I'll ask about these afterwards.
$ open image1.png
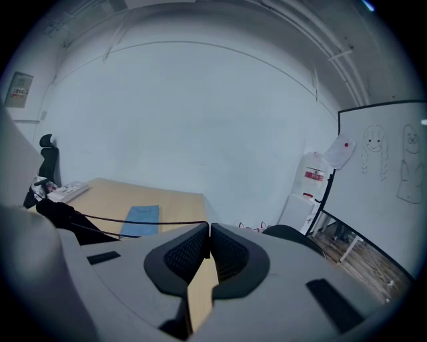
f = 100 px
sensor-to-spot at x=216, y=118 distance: 673 millimetres
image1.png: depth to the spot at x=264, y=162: 799 millimetres
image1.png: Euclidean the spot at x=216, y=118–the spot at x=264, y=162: 529 millimetres
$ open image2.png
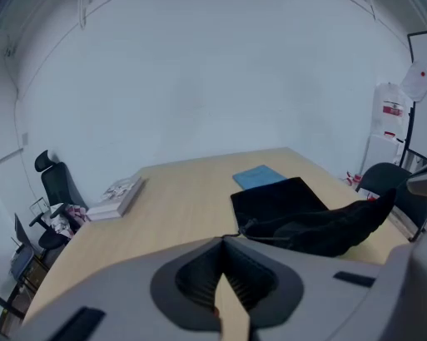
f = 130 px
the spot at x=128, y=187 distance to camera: 463 millimetres
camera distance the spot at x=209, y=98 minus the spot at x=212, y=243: 550 millimetres
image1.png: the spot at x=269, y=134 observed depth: 752 millimetres
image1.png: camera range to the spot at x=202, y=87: 604 millimetres
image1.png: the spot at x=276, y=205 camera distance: 926 millimetres
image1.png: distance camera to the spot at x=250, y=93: 654 millimetres
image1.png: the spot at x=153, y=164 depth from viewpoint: 677 millimetres
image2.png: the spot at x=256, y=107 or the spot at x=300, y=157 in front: the spot at x=300, y=157
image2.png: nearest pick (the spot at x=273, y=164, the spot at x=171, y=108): the spot at x=273, y=164
